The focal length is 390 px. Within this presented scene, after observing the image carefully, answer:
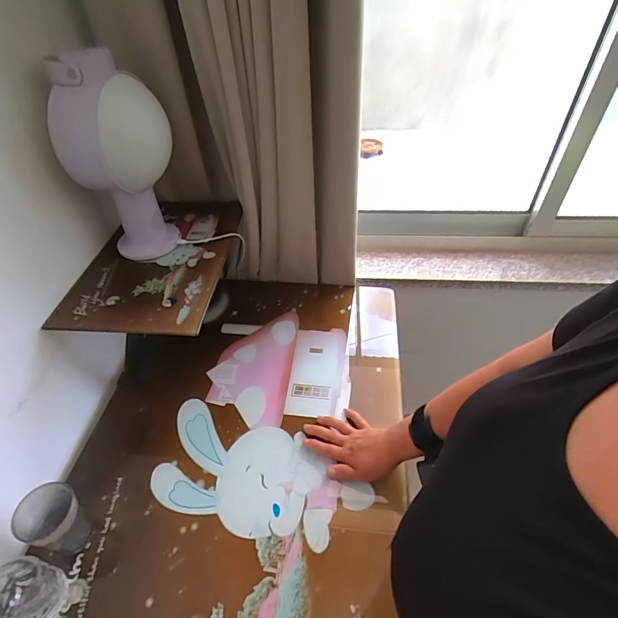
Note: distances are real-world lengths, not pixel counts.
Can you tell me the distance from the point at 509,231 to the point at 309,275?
585 millimetres

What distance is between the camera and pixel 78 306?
2.015 feet

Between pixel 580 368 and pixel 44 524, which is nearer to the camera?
pixel 580 368

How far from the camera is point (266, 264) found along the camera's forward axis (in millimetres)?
935

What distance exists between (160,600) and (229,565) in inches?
3.81

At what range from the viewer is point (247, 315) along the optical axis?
2.955ft

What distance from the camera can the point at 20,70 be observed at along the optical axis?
53.3 centimetres

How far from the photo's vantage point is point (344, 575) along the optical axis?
0.51 metres

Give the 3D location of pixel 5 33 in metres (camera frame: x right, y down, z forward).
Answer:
(-0.398, -0.359, 0.508)

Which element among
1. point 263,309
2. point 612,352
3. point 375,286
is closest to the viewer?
point 612,352

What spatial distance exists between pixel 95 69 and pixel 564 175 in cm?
99.1

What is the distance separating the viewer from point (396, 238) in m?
1.12

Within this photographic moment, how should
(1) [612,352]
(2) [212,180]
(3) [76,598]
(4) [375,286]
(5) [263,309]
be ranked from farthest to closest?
(4) [375,286]
(5) [263,309]
(2) [212,180]
(3) [76,598]
(1) [612,352]

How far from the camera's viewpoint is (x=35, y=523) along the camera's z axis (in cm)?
50.8

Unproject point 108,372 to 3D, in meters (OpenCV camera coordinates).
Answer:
(-0.392, 0.124, 0.738)

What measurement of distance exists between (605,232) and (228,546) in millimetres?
1180

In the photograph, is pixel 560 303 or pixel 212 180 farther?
pixel 560 303

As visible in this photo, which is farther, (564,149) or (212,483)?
(564,149)

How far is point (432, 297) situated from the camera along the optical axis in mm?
1048

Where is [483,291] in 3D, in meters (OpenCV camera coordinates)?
(0.447, -0.042, 1.050)

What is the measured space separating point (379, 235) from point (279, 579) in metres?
0.86

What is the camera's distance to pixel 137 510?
0.58 m

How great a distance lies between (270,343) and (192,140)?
0.42 m
